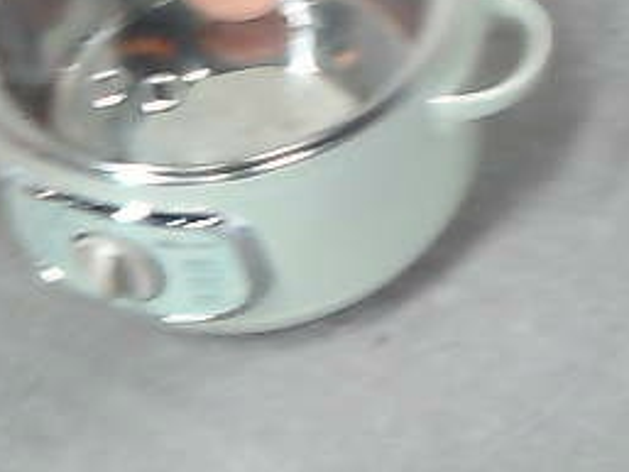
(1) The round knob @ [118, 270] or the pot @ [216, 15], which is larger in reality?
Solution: pot
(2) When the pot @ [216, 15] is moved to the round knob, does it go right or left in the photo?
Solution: left
